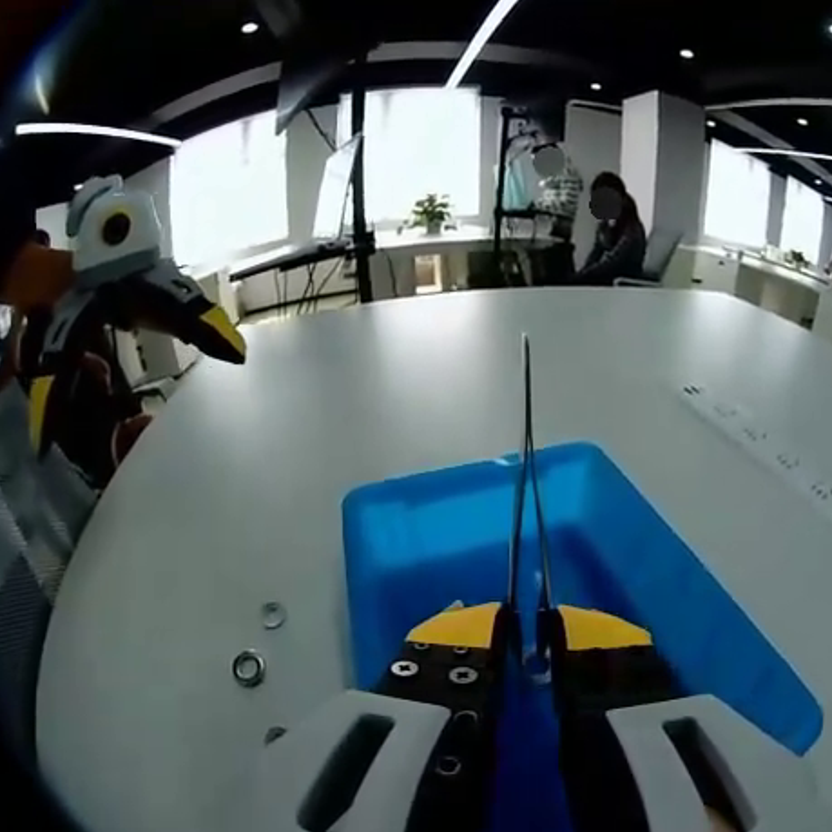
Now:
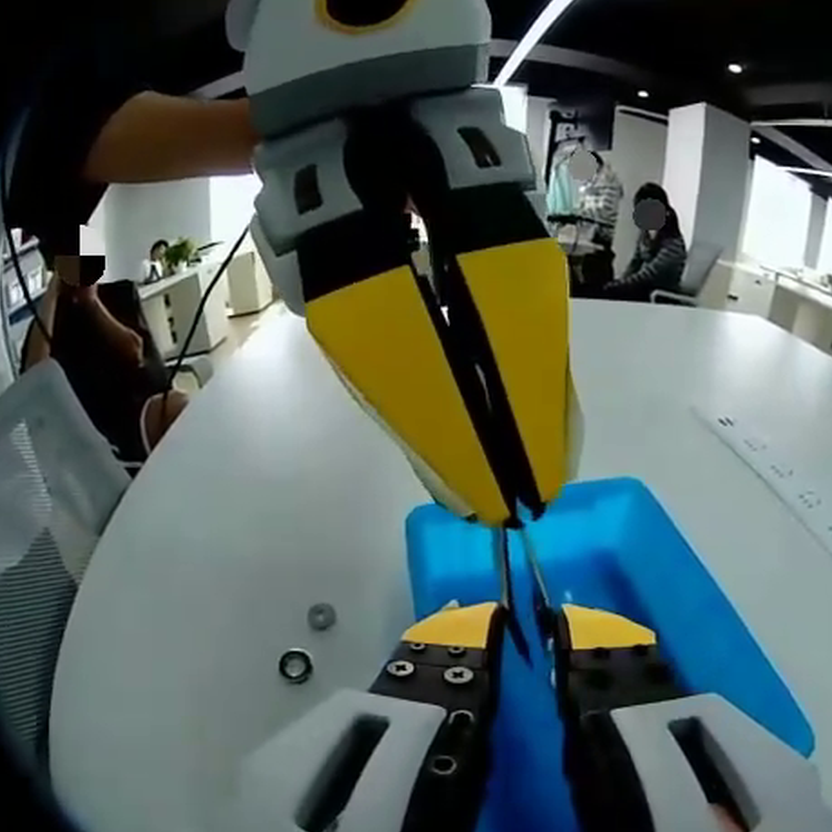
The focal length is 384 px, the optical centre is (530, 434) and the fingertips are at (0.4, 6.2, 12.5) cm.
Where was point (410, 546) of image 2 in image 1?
[346, 529]
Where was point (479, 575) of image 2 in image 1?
[429, 561]
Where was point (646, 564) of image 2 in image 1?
[611, 535]
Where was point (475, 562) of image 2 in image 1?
[425, 546]
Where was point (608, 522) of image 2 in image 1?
[565, 493]
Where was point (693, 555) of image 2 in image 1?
[663, 523]
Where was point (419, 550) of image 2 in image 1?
[357, 532]
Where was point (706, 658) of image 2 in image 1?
[689, 634]
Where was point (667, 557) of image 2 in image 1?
[635, 526]
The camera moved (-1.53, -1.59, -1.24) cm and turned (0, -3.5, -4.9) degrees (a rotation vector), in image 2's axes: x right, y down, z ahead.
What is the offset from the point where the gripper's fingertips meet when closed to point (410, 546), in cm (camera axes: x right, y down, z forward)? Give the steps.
Same point in image 1: (346, 529)
Lens distortion: too large to triangulate
Estimated depth: about 15.2 cm
Right of the camera: about -5.1 cm
Down from the camera: about 4.7 cm
From the fingertips = (right, down, depth) - fingertips = (-5.1, 4.7, 15.2) - (0.4, 6.2, 12.5) = (-5.5, -1.5, 2.7) cm
Would the fingertips close on that exact spot? no
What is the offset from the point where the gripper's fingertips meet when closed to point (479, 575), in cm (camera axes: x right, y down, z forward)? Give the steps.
Same point in image 1: (429, 561)
Lens distortion: too large to triangulate
Estimated depth: about 18.9 cm
Right of the camera: about -2.7 cm
Down from the camera: about 7.3 cm
From the fingertips = (right, down, depth) - fingertips = (-2.7, 7.3, 18.9) - (0.4, 6.2, 12.5) = (-3.1, 1.1, 6.4) cm
Would the fingertips close on that exact spot? no
